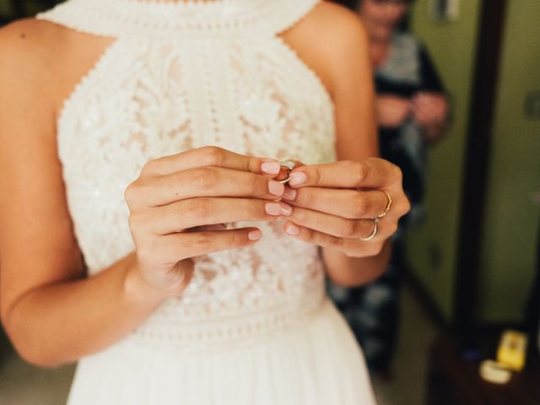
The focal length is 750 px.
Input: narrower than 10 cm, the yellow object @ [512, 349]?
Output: Yep.
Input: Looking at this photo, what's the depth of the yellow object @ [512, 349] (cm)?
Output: 141.0 cm.
